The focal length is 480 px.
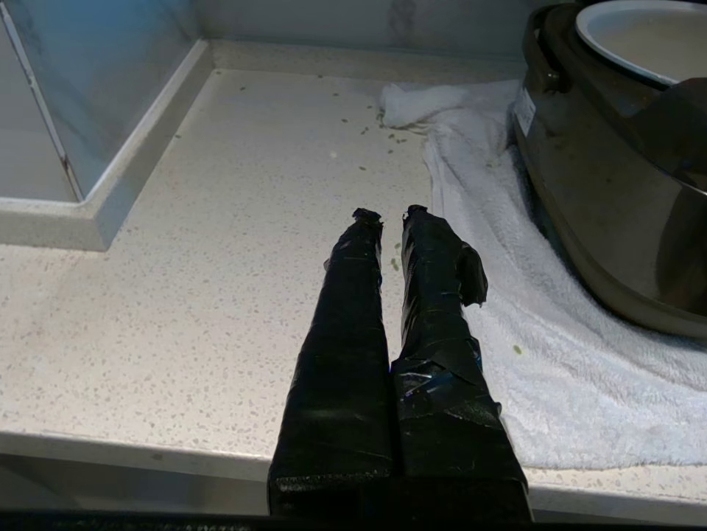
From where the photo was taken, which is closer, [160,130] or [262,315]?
[262,315]

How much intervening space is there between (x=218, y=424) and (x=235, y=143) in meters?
0.367

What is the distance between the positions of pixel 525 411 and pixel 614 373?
0.081 meters

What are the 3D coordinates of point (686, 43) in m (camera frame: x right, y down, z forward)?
(0.343, -0.229, 0.520)

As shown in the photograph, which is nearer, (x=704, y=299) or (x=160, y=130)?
(x=704, y=299)

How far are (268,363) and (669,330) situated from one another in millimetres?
304

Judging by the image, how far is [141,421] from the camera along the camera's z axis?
0.322 m

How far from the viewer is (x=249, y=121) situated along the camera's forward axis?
0.625 meters

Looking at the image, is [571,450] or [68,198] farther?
[68,198]

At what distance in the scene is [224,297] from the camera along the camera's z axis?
40.6 centimetres

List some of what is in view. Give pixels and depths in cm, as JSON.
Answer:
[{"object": "counter", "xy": [189, 295], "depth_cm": 40.5}]

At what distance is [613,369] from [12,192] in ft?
1.676

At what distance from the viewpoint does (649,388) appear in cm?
36.2

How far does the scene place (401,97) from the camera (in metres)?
0.653

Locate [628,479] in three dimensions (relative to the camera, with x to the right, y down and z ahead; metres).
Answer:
(0.179, 0.139, 0.321)

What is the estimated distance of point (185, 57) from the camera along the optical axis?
64.8 centimetres

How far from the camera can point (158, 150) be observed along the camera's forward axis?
0.537m

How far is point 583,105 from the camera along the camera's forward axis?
0.375 m
